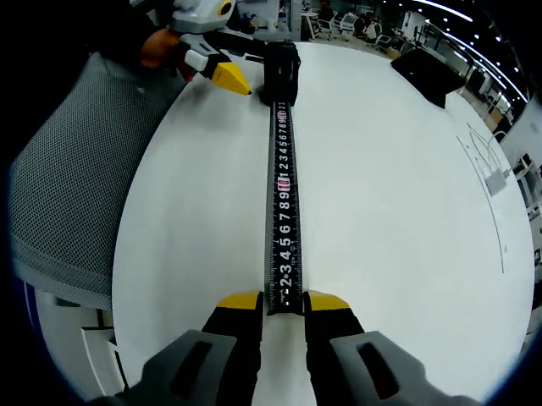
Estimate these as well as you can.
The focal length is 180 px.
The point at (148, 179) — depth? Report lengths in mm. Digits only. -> 174
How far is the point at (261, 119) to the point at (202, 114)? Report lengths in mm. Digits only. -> 92
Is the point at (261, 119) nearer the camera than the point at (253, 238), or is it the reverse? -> point at (253, 238)
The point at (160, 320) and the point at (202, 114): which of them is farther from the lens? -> point at (202, 114)
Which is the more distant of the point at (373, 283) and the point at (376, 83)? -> point at (376, 83)
